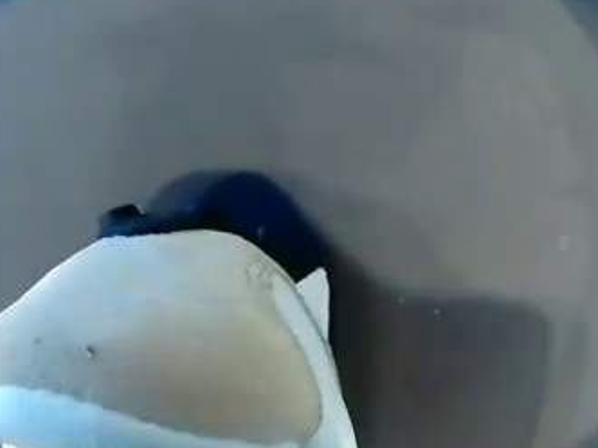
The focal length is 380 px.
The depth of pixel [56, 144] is 0.148m.
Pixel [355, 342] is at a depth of 0.150m.
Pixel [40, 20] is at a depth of 0.156m.
